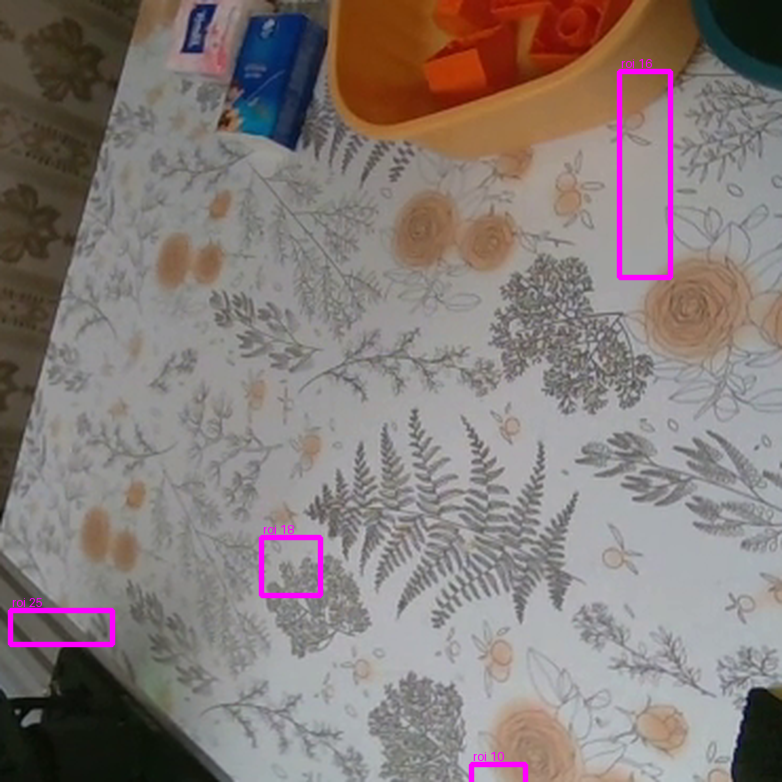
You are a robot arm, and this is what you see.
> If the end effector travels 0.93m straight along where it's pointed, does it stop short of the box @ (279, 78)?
No.
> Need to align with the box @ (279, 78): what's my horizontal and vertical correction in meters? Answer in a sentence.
Slide 0.03m left and 0.05m up.
